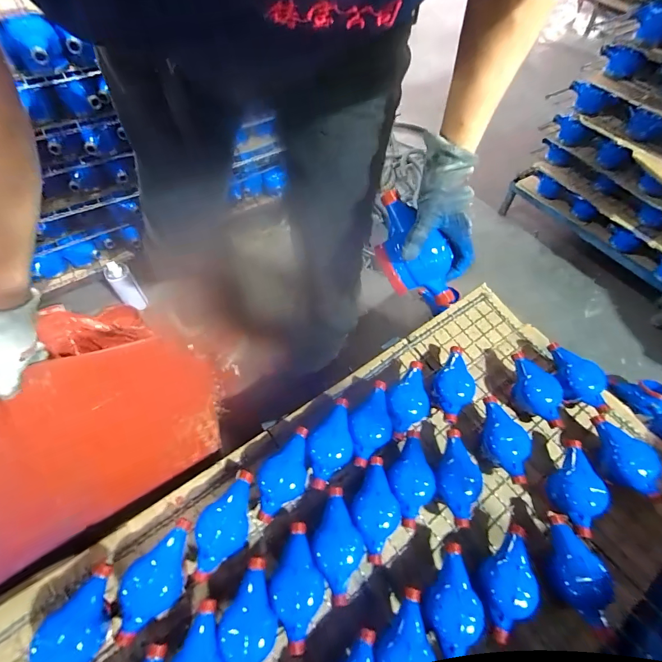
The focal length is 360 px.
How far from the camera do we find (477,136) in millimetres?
390

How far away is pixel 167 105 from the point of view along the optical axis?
43.5cm

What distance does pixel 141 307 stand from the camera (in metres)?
1.047

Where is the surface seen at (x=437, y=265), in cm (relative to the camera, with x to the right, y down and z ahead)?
(13.7, -8.4, 45.9)

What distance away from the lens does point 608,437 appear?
657mm

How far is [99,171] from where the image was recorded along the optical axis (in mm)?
931

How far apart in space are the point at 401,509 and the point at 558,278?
1007mm

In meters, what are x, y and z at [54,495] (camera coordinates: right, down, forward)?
(-0.435, 0.259, 0.565)

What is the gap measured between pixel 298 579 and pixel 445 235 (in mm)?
523

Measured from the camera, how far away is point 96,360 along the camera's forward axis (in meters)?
0.523

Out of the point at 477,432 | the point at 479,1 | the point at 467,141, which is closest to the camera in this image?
the point at 479,1

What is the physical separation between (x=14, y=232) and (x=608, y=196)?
1.430 meters

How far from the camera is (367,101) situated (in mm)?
438

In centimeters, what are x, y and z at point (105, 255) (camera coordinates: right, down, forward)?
(-64.9, -21.8, 103.6)

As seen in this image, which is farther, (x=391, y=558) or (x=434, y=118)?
(x=434, y=118)

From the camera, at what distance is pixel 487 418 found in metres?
0.700

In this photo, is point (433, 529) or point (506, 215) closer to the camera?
point (433, 529)

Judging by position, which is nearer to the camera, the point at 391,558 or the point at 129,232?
the point at 391,558

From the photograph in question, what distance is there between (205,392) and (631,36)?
4.362 feet

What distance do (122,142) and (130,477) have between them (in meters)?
0.761

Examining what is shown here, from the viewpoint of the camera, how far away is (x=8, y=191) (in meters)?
0.349

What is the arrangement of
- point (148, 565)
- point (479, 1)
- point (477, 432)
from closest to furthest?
point (479, 1) < point (148, 565) < point (477, 432)

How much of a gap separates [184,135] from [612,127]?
1169 millimetres
